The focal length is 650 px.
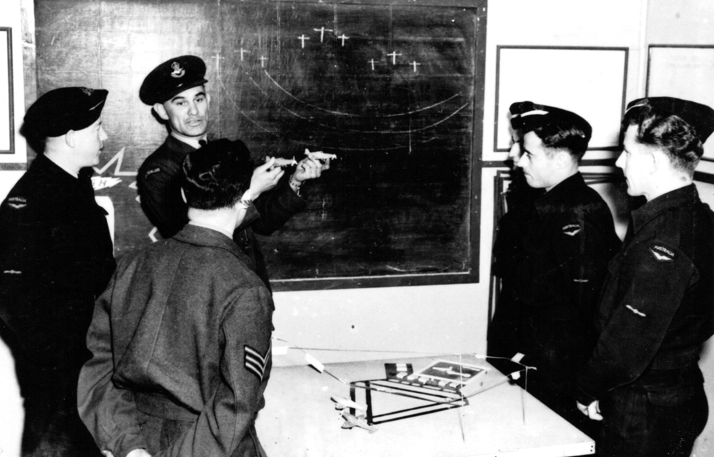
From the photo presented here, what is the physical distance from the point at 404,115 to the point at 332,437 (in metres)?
1.63

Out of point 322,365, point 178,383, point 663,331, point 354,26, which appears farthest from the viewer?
point 354,26

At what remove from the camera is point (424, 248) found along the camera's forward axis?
321 centimetres

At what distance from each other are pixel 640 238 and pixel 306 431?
3.97ft

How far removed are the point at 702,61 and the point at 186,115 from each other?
7.22 feet

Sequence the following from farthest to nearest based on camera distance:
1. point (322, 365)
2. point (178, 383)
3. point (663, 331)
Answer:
1. point (322, 365)
2. point (663, 331)
3. point (178, 383)

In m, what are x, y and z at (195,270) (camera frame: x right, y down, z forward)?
(-0.40, 0.10, 1.61)

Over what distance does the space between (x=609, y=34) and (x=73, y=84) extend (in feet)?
8.42

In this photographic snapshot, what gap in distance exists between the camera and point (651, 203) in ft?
6.50

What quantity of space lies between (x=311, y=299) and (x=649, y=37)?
84.3 inches

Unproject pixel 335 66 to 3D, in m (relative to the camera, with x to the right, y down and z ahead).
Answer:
(-0.10, -0.74, 2.97)

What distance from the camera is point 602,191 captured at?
3.34 meters

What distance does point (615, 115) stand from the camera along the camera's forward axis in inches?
132

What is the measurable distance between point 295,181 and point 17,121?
3.89ft

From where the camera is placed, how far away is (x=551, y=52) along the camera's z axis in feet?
10.6

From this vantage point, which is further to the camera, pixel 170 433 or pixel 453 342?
pixel 453 342

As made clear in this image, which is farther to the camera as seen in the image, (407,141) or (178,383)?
(407,141)

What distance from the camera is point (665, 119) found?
1.97 meters

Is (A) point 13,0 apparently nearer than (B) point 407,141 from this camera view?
Yes

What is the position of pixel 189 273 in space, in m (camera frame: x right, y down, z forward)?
(-0.42, 0.11, 1.61)

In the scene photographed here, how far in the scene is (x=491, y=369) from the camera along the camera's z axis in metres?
2.59

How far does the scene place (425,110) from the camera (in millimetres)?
3107

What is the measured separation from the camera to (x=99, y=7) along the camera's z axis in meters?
2.70
